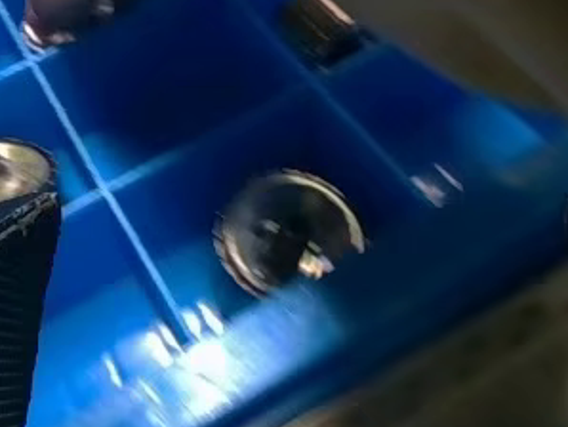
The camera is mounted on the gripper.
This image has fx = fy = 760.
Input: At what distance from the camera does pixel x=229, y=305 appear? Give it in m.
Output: Approx. 0.184 m
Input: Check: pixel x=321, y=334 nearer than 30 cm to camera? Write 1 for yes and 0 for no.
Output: 1
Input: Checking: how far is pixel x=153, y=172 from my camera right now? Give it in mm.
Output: Approx. 169 mm
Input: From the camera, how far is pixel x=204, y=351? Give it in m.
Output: Approx. 0.119 m
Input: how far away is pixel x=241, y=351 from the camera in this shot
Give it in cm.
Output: Approx. 11.9 cm
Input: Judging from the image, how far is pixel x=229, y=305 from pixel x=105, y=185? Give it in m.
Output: Approx. 0.042 m
